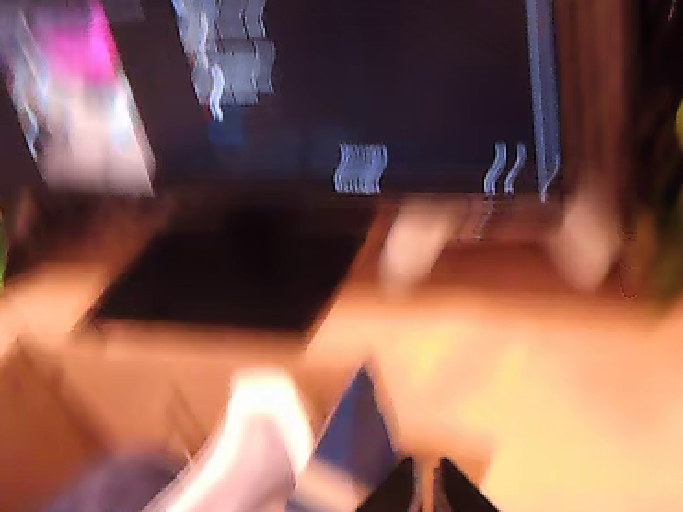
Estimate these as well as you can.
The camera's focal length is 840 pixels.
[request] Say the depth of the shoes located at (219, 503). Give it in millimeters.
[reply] Approximately 307 mm.
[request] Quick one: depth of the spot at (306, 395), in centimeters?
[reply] The camera is 35.8 cm from the spot at (306, 395).
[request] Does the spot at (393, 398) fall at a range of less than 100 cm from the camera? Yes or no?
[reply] Yes
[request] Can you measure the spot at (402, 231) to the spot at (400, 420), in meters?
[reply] I get 0.151 m.
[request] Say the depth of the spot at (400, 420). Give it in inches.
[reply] The depth is 18.3 in.
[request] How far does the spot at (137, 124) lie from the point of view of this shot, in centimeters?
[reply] 49.4 cm or so.
